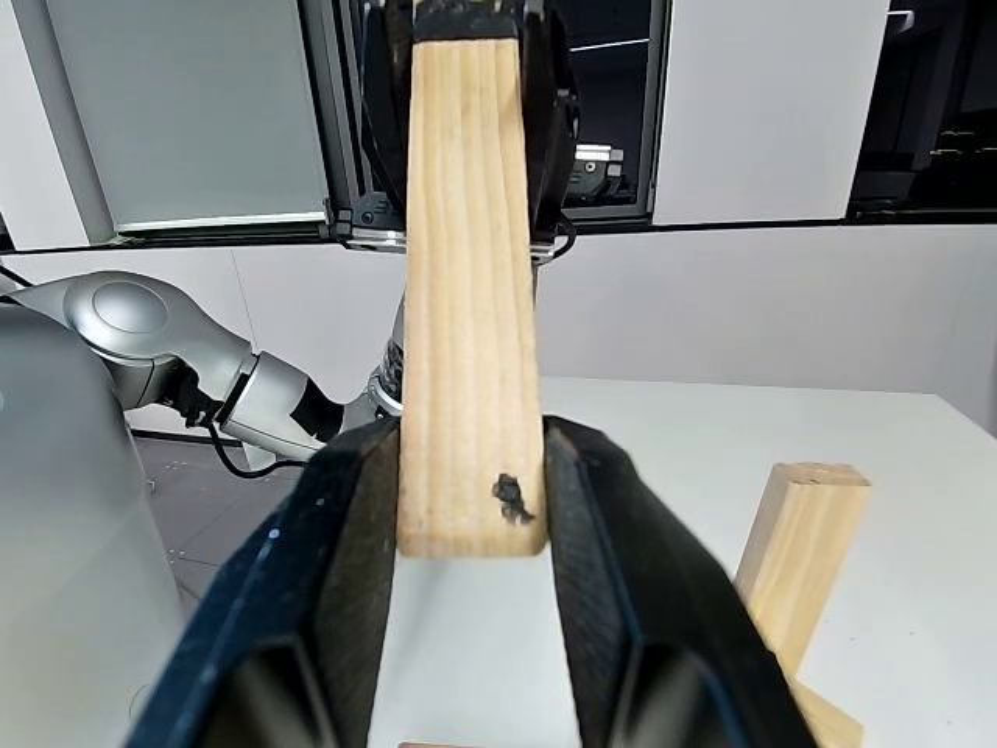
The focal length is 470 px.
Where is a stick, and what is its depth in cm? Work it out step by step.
Location: (466, 234)
Edge pixels: (405, 298), (533, 298)
Apparent size = 533 - 405 = 128 px
Physical size ~ 2.9 cm
Distance from the camera = focal length * physical size / apparent size = 470 * 2.9 / 128 = 10.6 cm
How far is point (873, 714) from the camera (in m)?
0.335
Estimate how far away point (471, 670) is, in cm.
38.6
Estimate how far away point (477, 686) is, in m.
0.375
